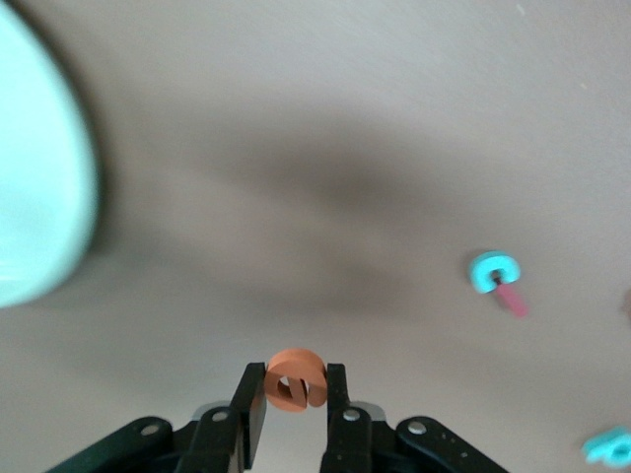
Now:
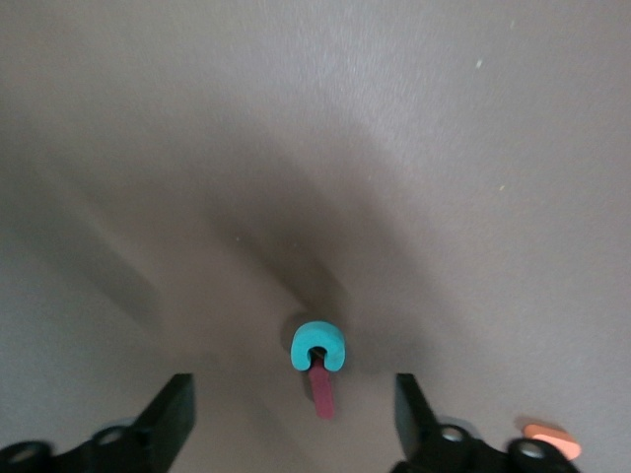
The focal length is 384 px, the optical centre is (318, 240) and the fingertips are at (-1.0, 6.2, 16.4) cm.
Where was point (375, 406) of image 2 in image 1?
[556, 292]
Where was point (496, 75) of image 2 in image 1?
[540, 11]
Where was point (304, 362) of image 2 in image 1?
[488, 285]
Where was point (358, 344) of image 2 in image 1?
[520, 255]
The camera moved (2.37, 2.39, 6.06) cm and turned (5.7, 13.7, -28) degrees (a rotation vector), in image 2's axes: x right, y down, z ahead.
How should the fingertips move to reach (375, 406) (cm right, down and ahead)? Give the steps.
Match in image 1: (556, 292)
Lens distortion: small, but the parallax is too slight for a reliable depth
Depth ≈ 18.3 cm
Right of the camera = (x - centre x) × depth / focal length = (375 - 318) × 18.3 / 384 = 2.7 cm
Down from the camera = (y - centre y) × depth / focal length = (406 - 240) × 18.3 / 384 = 7.9 cm
Offset = (right, down, depth) - fingertips = (2.7, 7.9, 18.3) - (-1.0, 6.2, 16.4) = (3.7, 1.7, 1.9) cm
Between the fingers? no
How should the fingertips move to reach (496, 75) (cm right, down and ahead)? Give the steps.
Match in image 1: (540, 11)
Lens distortion: small
Corrected for the turn = (540, 11) rotated by (-5.7, -13.7, 28) degrees = (486, 171)
Disparity in y = 171 - 75 = 96 px
Pixels from centre = 171 - 240 = -69 px
Depth = (focal length × move down - pixels from centre × move ahead) / disparity = (384 × 2.39 - (-69) × 6.06) / 96 = (917.76 - (-418.14)) / 96 = 1335.9 / 96 = 13.9 cm
Right of the camera = (x - centre x) × depth / focal length = (496 - 318) × 13.9 / 384 = 6.4 cm
Down from the camera = (y - centre y) × depth / focal length = (75 - 240) × 13.9 / 384 = -6.0 cm
Offset = (right, down, depth) - fingertips = (6.4, -6.0, 13.9) - (-1.0, 6.2, 16.4) = (7.4, -12.2, -2.5) cm
Between the fingers? no
